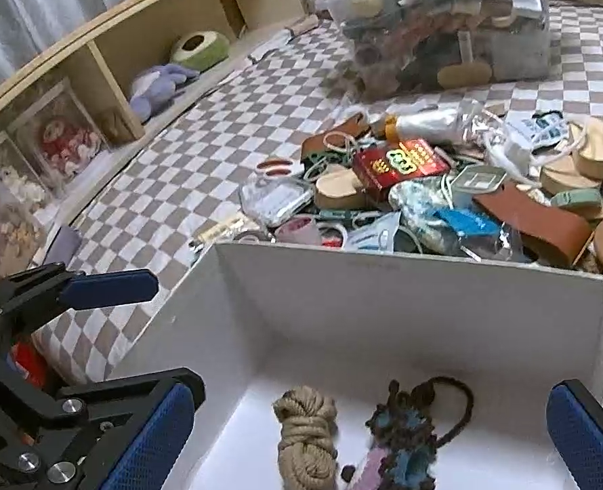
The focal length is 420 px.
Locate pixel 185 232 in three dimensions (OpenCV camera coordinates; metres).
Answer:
(-0.155, -0.018, 0.546)

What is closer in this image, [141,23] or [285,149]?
[285,149]

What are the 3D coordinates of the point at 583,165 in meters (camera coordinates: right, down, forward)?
(0.269, -0.082, 0.335)

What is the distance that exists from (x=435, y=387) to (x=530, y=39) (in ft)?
1.797

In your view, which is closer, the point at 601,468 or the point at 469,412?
the point at 601,468

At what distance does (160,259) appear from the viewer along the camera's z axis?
51.9 centimetres

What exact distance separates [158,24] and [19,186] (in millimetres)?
628

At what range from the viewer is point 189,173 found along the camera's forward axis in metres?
0.677

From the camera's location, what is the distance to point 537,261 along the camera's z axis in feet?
0.976

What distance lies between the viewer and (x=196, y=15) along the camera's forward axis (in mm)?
1151

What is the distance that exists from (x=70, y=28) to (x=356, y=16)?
808 millimetres

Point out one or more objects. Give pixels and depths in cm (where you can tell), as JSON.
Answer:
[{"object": "red box", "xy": [400, 162], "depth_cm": 41.5}, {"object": "brown leather strip", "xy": [538, 223], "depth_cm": 29.8}, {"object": "wooden shelf", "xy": [112, 68]}]

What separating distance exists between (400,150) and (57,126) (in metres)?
0.751

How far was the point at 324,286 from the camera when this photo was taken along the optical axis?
0.280 meters

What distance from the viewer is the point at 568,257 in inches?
10.62

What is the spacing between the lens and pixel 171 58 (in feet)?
3.425

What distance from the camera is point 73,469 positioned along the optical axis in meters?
0.070

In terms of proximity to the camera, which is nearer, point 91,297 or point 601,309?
point 601,309
